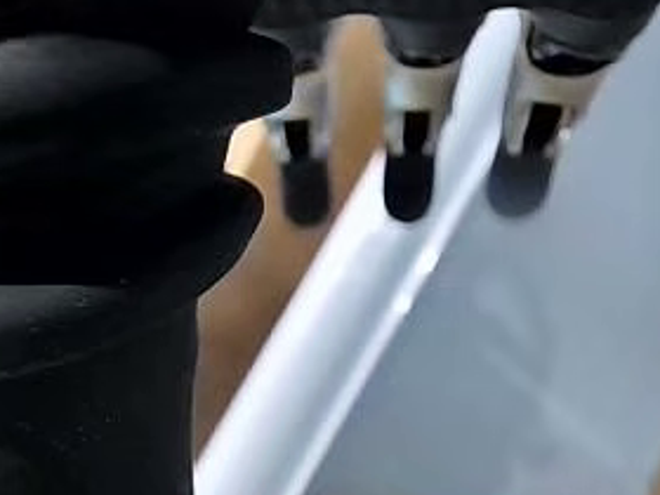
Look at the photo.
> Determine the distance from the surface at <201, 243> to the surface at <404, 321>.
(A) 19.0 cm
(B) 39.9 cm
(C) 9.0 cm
(A)
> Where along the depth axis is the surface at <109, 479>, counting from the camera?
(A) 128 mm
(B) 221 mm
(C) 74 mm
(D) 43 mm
(C)
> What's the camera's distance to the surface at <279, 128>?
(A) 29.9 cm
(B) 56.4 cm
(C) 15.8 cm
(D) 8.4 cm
(C)
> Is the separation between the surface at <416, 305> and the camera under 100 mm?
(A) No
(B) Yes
(A)
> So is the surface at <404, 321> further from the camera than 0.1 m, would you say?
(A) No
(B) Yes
(B)
